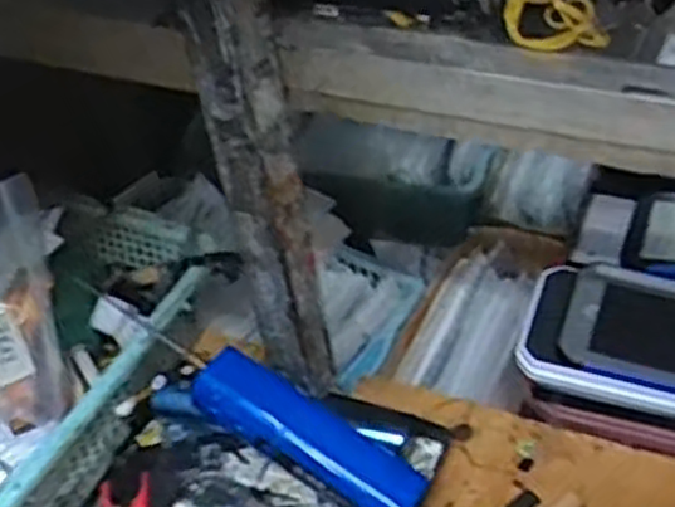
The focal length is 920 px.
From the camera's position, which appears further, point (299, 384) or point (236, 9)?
point (299, 384)

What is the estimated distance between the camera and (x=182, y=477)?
53.5 centimetres

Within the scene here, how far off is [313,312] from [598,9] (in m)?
0.229

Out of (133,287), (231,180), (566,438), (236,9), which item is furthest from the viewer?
(133,287)

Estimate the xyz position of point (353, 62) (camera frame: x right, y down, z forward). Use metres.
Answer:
(0.008, -0.088, 0.419)

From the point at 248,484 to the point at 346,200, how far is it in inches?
14.93

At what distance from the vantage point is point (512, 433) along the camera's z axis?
20.88 inches

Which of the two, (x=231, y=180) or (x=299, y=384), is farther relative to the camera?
(x=299, y=384)

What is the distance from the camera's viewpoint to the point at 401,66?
408 millimetres

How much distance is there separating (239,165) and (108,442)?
18.8 cm

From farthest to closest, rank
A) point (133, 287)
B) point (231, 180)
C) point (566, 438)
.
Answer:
point (133, 287) → point (566, 438) → point (231, 180)

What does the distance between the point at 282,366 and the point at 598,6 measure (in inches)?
10.90

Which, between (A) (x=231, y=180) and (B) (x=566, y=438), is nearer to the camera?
(A) (x=231, y=180)

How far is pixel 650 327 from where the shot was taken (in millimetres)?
559

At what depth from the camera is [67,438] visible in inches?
19.08

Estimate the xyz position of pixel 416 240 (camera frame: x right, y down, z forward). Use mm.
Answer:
(73, -12, 837)

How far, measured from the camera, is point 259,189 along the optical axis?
460mm

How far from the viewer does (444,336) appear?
0.703 m

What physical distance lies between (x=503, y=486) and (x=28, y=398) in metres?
0.266

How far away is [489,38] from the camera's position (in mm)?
415

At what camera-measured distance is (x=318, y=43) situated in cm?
42.4

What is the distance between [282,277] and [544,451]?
0.179 metres

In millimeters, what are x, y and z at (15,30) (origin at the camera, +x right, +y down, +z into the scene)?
(-177, -123, 518)
